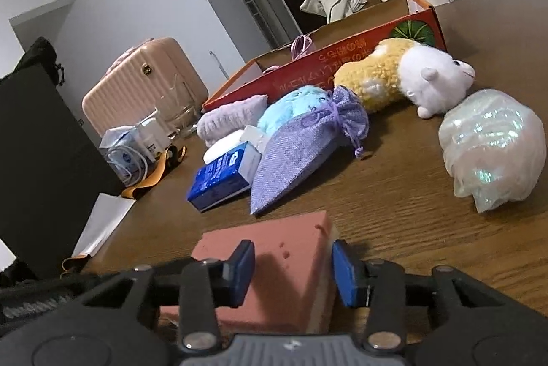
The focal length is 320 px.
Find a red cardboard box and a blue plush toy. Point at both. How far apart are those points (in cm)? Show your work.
Red cardboard box: at (347, 39), depth ≈ 32.5 cm
Blue plush toy: at (308, 97), depth ≈ 33.6 cm
Gap across the image ≈ 8.0 cm
Depth gap = 33.6 − 32.5 = 1.1 cm
Distance = √(gap across the image² + depth gap²) = √(8.0² + 1.1²) = 8.1 cm
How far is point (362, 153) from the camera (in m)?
0.250
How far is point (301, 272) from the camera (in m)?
0.131
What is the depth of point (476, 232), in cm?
14.4
